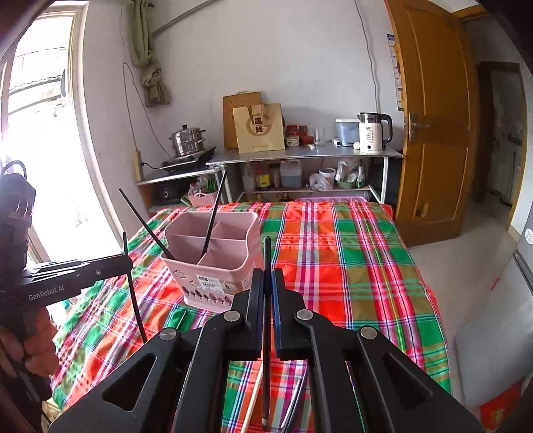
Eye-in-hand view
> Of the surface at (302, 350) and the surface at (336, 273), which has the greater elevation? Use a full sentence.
The one that's higher is the surface at (302, 350).
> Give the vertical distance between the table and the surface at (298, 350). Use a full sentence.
Relative to the table, the height of the surface at (298, 350) is 8.2 inches.
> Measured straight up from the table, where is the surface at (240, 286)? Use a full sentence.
The surface at (240, 286) is 3.0 inches above the table.
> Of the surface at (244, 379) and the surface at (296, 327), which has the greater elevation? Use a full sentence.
The one that's higher is the surface at (296, 327).
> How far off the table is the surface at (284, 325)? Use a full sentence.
Measured up from the table, the surface at (284, 325) is at 8.2 inches.
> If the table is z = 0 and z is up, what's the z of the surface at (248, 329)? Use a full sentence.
Measured up from the table, the surface at (248, 329) is at 8.3 inches.
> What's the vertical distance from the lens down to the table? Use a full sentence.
The camera is 11.0 inches above the table.
